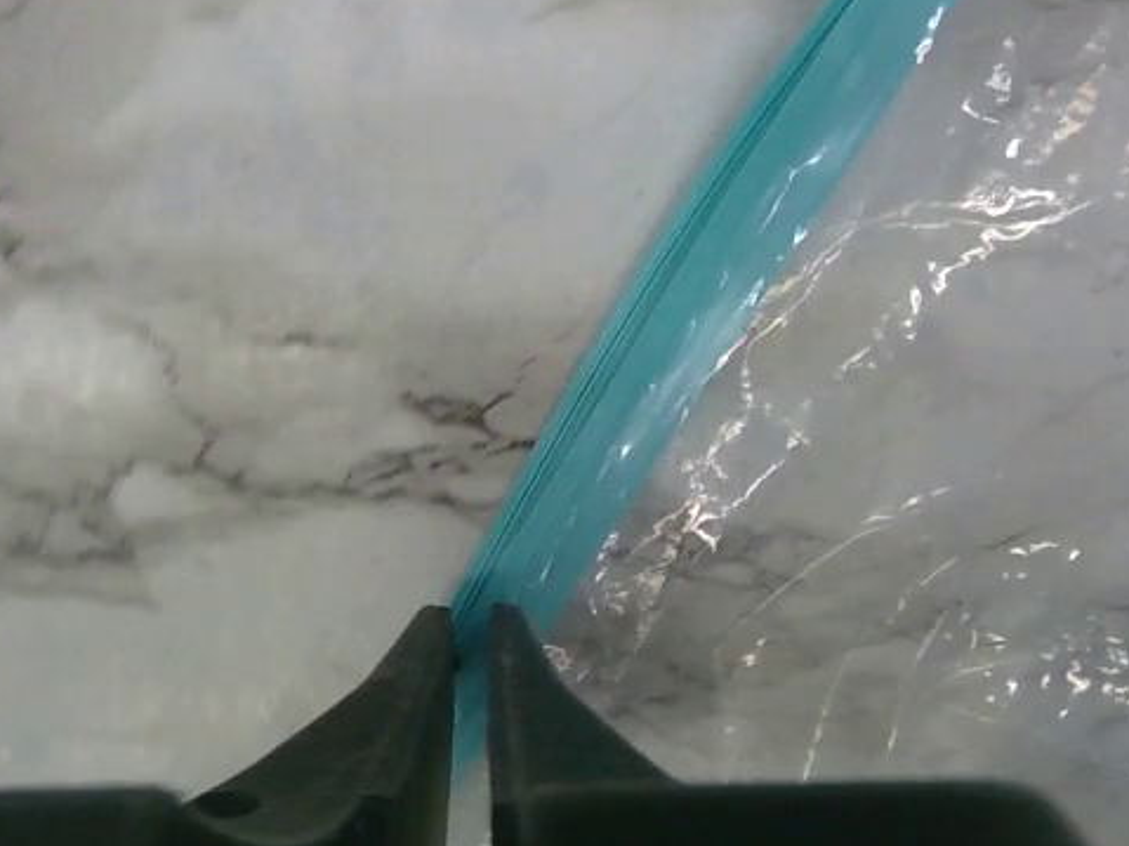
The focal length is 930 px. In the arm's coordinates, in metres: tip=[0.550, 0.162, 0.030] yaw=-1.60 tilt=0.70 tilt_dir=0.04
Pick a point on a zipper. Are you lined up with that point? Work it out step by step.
Zipper: pixel (687, 307)
Where the gripper would land if lowered vertically: (474, 610)
Error right in the image ≈ 0.034 m
Error up in the image ≈ 0.050 m
Image right, in the arm's axes = (cos(yaw), sin(yaw)) = (cos(-1.60), sin(-1.60)) = (-0.029, -1.000)
Image up, in the arm's axes = (-sin(yaw), cos(yaw)) = (1.000, -0.029)
Move = error right × image right + error up × image up = 0.034 × (-0.029, -1.000) + 0.050 × (1.000, -0.029) = (0.049, -0.035) m
Target = tip + move = (0.550, 0.162) + (0.049, -0.035) = (0.599, 0.127) m
Distance to move = √(0.049² + (-0.035)²) = 0.060 m
Lined up (within 0.02 m)? 0.060 ≥ 0.02, so no
